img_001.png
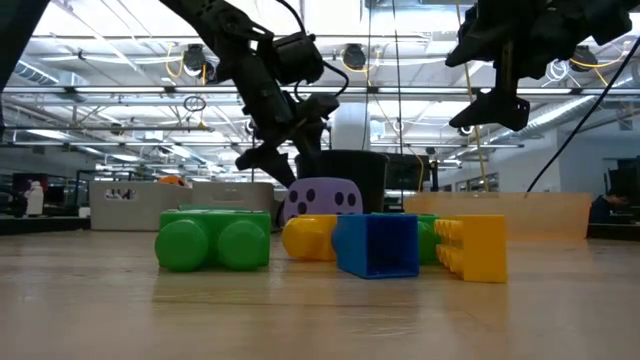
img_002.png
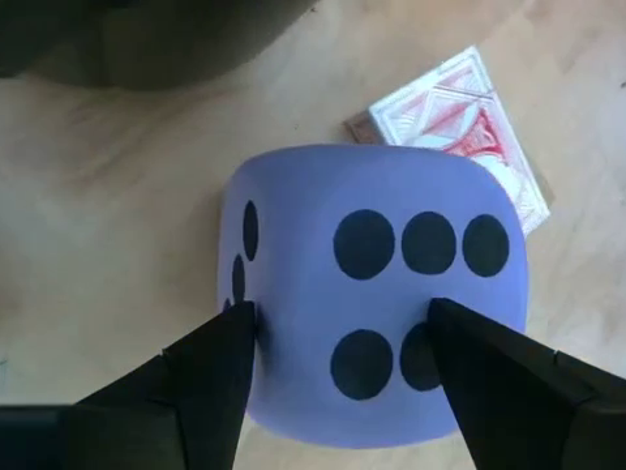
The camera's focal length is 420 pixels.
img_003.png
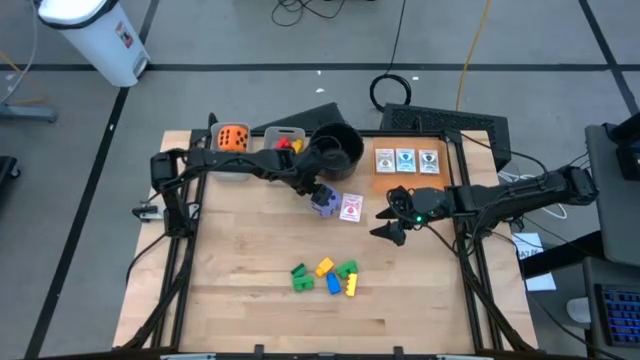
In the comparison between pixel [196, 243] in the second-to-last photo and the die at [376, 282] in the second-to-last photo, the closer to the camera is the die at [376, 282] in the second-to-last photo.
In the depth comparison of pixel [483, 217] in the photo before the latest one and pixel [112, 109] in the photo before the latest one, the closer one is pixel [483, 217] in the photo before the latest one.
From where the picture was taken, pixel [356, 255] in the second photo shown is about 99 millimeters away.
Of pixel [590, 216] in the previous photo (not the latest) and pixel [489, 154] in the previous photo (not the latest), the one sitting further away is pixel [590, 216] in the previous photo (not the latest).
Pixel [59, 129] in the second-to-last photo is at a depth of 143 millimeters.
